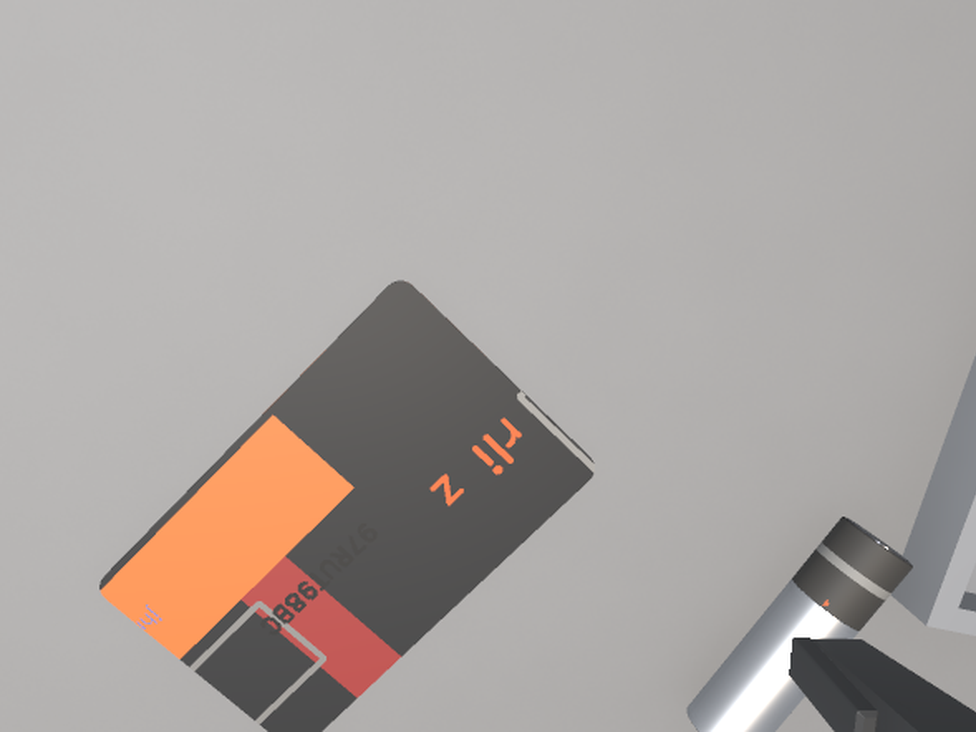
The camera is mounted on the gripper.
Can you tell how far the battery is from the camera, in mm? Answer: 157
distance left right from fingers to the battery, in mm? Answer: right by 75
Move the end effector until it points at the spot at column 433, row 436 — how far in each direction, sideways and vertical, in mm? Answer: right by 7, up by 5
move needed by the fingertips to reach the spot at column 287, row 366, gripper frame
Report lengths in mm. Answer: left by 20, up by 18, forward by 67
